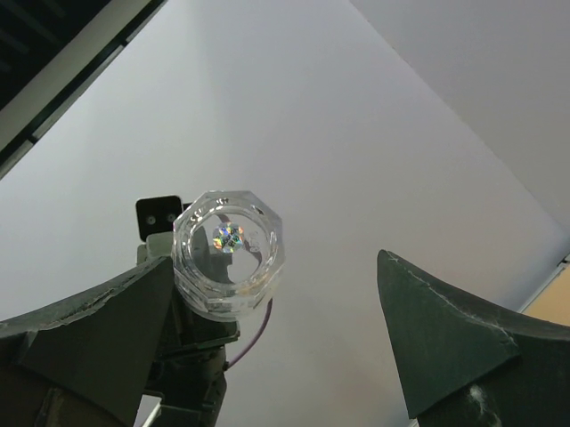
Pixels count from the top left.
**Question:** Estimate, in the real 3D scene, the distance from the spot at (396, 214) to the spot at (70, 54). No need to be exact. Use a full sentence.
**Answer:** The estimated distance from the spot at (70, 54) to the spot at (396, 214) is 229cm.

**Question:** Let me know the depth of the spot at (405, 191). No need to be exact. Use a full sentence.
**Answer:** From the viewpoint of this photo, the spot at (405, 191) is 71cm away.

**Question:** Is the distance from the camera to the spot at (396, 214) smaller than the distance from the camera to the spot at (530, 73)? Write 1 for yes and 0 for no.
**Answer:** 0

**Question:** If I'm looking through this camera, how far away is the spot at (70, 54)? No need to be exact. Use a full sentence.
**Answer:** Along the camera's viewing axis, the spot at (70, 54) is 211cm out.

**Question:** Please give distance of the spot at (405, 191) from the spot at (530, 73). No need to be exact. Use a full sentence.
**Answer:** The spot at (405, 191) and the spot at (530, 73) sit about 29cm from each other.

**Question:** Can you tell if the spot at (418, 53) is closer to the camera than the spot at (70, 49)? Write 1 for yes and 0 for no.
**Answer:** 1

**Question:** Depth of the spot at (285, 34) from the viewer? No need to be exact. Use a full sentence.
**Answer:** The picture puts the spot at (285, 34) at a depth of 67cm.

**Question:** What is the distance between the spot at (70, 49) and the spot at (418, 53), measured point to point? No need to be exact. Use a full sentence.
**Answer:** The segment joining the spot at (70, 49) and the spot at (418, 53) has a length of 225cm.

